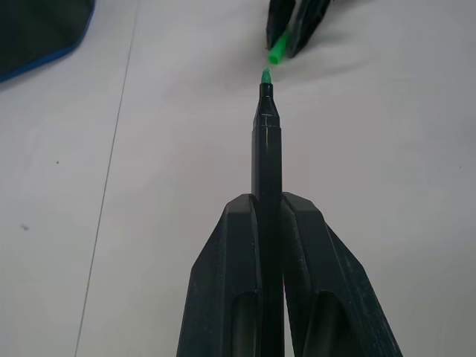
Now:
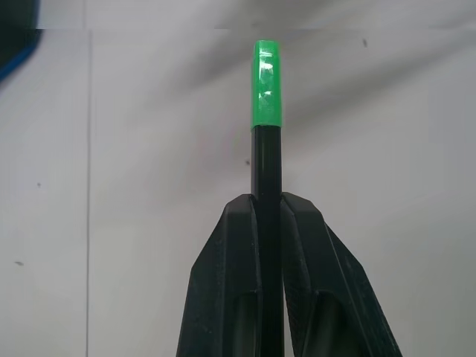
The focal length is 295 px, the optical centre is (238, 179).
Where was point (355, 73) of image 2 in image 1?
[339, 117]
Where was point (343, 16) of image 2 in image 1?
[337, 77]
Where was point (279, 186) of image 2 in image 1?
on the gripper
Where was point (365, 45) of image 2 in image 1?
[349, 100]
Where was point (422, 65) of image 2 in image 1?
[385, 120]
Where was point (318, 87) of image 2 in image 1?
[311, 122]
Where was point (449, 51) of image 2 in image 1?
[404, 115]
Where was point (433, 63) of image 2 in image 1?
[393, 121]
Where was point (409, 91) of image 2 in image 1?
[374, 136]
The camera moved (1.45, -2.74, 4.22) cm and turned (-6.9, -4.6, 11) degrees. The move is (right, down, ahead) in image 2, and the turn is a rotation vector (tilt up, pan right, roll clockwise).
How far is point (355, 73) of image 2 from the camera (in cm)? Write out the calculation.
Same point in image 1: (339, 117)
Lens distortion: small
Without the rotation = (339, 117) rotated by (6.9, 4.6, -11) degrees = (352, 54)
Disparity in y = 54 - 73 = -19 px
Pixels from centre = 54 - 179 = -125 px
Depth = (focal length * move down - pixels from centre * move ahead) / disparity = (295 * (-2.74) - (-125) * 4.22) / (-19) = (-808.3 - (-527.5)) / (-19) = -280.8 / (-19) = 14.8 cm
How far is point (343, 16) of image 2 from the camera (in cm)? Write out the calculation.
Same point in image 1: (337, 77)
Lens distortion: small
Without the rotation = (337, 77) rotated by (6.9, 4.6, -11) degrees = (343, 10)
Disparity in y = 10 - 16 = -6 px, too small to triangulate
Depth by eye ≈ 16.6 cm
